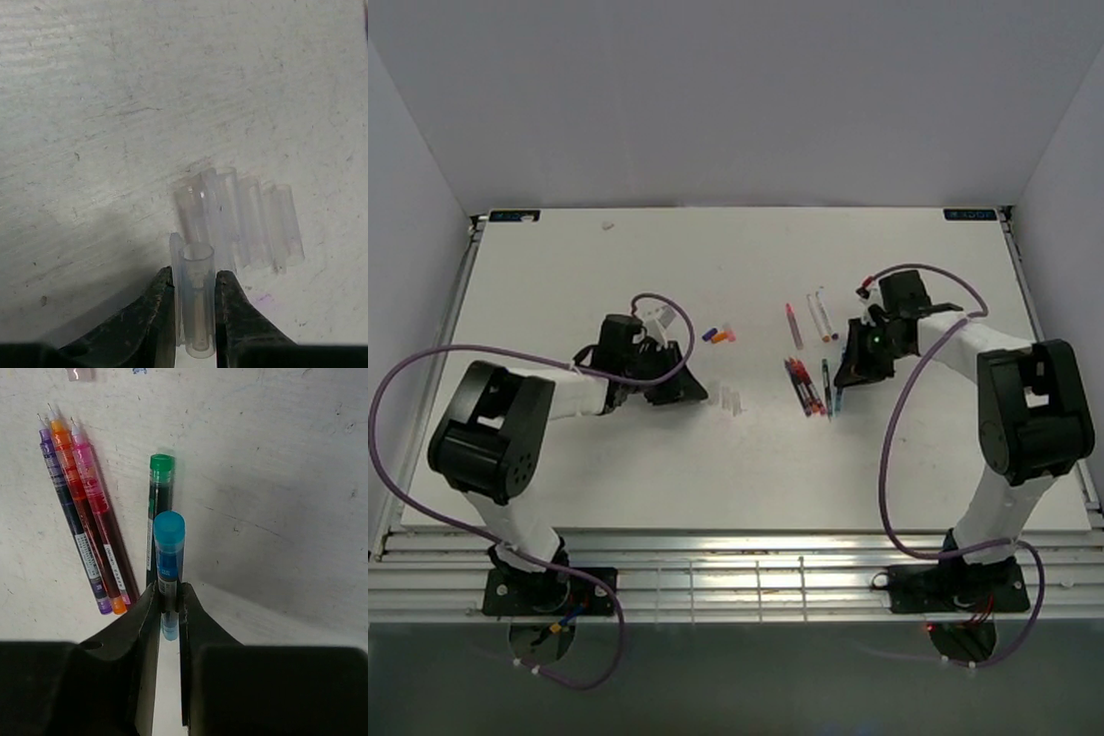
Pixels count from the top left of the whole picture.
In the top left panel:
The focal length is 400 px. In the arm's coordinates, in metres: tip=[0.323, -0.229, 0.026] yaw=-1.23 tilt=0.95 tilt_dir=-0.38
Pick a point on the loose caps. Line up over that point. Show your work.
Loose caps: pixel (241, 225)
Where the gripper would land: (179, 272)
Gap right in the picture ≈ 0.034 m
Gap up in the picture ≈ 0.015 m
Picture right, in the arm's axes = (cos(yaw), sin(yaw)) = (cos(-1.23), sin(-1.23)) = (0.334, -0.942)
Picture up, in the arm's axes = (-sin(yaw), cos(yaw)) = (0.942, 0.334)
Move = gap right * picture right + gap up * picture up = 0.034 * (0.334, -0.942) + 0.015 * (0.942, 0.334) = (0.025, -0.027) m
Goal = tip + move = (0.323, -0.229) + (0.025, -0.027) = (0.348, -0.256) m
Length of the move = sqrt(0.025^2 + (-0.027)^2) = 0.037 m
Lined up to begin with (within 0.02 m)? 0.037 >= 0.02, so no
